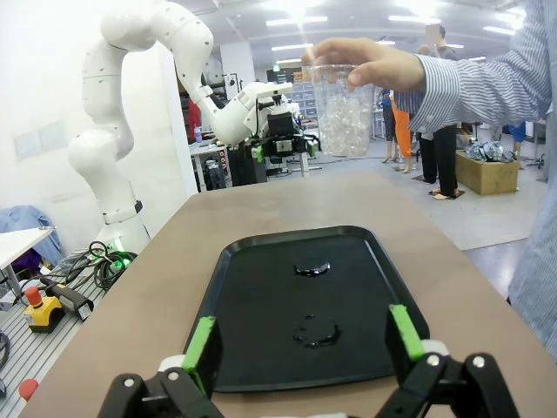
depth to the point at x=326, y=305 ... 37.0 centimeters.
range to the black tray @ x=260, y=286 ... 43.4 centimeters.
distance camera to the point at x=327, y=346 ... 30.5 centimeters.
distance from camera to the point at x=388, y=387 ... 24.0 centimeters.
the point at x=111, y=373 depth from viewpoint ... 30.0 centimeters.
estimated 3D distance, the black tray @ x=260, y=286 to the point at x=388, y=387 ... 23.3 centimeters.
